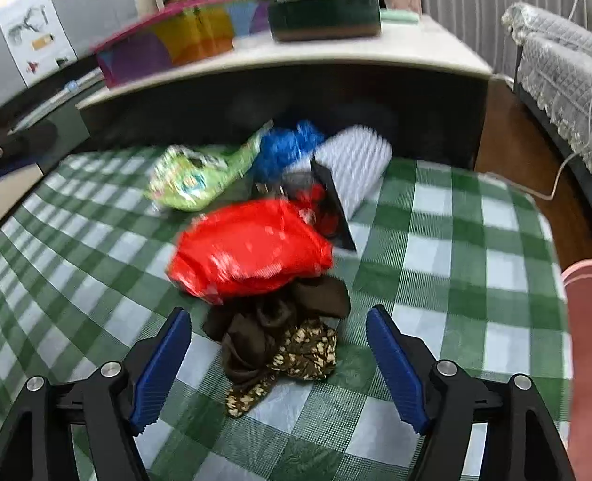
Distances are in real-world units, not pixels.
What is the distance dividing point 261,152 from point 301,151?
35 millimetres

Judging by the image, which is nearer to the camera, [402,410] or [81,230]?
[402,410]

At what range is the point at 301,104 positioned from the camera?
248 mm

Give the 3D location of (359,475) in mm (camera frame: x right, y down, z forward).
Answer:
(31, 107, 97)

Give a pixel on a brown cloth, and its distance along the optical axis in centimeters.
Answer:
[278,340], 12.3 centimeters

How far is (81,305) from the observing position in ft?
0.61

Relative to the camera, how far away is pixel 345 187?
202 millimetres

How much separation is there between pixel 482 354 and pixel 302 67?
253 millimetres

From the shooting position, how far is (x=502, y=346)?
0.410ft

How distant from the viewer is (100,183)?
1.067ft

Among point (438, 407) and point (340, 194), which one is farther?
point (340, 194)

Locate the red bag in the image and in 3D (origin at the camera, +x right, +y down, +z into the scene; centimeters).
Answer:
[252, 255], at (-1.8, 0.6, 11.9)

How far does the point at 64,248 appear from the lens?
24.1cm

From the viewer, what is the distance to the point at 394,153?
0.25m

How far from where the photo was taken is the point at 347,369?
0.14m

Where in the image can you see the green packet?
[203,178]

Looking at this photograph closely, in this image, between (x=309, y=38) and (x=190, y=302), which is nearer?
(x=190, y=302)

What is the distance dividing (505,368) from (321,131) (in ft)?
0.80

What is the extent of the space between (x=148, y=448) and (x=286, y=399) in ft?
0.27

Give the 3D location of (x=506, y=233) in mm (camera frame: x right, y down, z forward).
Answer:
(160, -5, 177)
